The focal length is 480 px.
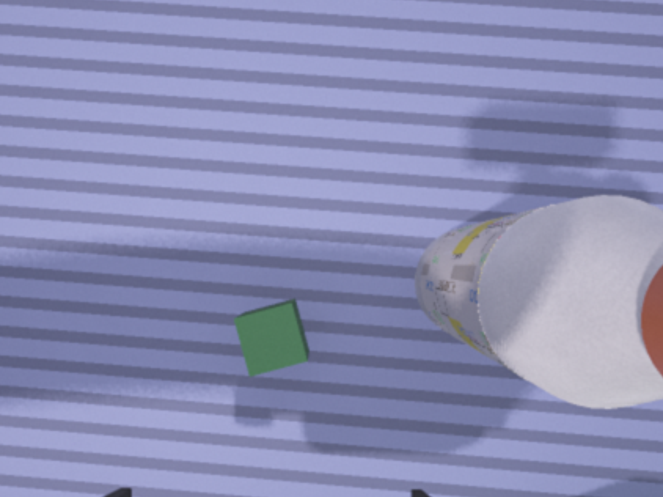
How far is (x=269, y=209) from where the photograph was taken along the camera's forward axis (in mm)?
237

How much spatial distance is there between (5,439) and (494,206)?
26.9 cm

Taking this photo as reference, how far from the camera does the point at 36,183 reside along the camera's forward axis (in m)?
0.24

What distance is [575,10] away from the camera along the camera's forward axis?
0.24m

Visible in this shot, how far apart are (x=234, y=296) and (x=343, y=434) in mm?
87

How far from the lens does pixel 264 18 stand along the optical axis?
0.787 ft

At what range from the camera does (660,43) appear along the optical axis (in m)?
0.24

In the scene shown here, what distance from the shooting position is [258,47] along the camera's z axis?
23.9 cm

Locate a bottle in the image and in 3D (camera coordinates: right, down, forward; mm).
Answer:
(582, 299), at (52, 11, 102)

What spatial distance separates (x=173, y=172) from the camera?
0.24m

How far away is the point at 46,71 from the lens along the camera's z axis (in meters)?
0.24

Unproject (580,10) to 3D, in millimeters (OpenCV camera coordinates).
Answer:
(120, -114, 242)

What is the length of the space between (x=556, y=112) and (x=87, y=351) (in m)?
0.26

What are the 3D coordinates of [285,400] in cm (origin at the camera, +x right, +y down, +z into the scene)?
(-2.3, 7.5, 23.5)

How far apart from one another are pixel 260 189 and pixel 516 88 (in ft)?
0.44

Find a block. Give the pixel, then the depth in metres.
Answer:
(272,337), 0.209 metres
